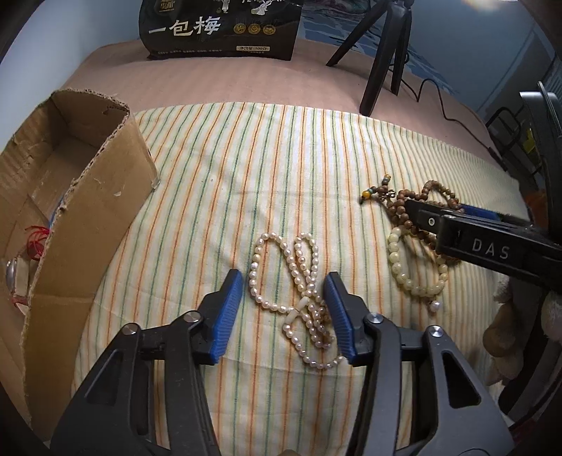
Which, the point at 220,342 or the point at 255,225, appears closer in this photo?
the point at 220,342

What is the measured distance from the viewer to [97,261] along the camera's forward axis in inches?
3.46

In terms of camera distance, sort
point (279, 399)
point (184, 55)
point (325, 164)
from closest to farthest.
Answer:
point (279, 399), point (325, 164), point (184, 55)

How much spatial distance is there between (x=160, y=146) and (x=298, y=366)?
181 mm

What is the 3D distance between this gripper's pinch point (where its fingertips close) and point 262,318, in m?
0.031

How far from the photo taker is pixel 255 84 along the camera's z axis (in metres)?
0.202

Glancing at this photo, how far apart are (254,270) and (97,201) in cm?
9.2

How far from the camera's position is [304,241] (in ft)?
0.426

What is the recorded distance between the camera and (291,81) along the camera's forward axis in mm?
214

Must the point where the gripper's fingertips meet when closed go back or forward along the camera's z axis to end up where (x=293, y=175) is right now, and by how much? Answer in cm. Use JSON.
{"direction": "forward", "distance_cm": 1.9}

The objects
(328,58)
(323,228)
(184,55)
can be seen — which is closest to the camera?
(323,228)

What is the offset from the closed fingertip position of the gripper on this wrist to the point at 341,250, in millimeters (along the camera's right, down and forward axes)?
(38, -16, 0)

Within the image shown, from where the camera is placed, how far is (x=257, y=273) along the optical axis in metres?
0.118

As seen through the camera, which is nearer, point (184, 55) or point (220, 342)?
point (220, 342)

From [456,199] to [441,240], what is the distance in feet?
0.387

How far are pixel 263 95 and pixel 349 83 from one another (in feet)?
0.437

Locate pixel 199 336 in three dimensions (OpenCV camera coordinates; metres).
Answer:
(-0.031, 0.043, 0.068)

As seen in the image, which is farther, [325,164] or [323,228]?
[325,164]

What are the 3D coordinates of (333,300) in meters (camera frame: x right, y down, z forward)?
(0.025, 0.038, 0.097)

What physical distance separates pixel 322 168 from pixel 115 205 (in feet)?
0.461

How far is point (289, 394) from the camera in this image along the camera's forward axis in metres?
0.090

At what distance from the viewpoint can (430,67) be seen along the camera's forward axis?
0.514m

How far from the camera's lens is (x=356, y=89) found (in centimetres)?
23.5

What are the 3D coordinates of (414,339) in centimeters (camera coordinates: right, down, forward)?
(5.3, 4.7, 6.5)

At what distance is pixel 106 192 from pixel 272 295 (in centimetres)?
10.4

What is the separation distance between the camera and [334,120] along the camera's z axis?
185 mm

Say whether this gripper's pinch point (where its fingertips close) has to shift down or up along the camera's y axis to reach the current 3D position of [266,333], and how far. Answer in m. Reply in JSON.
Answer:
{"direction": "down", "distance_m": 0.025}
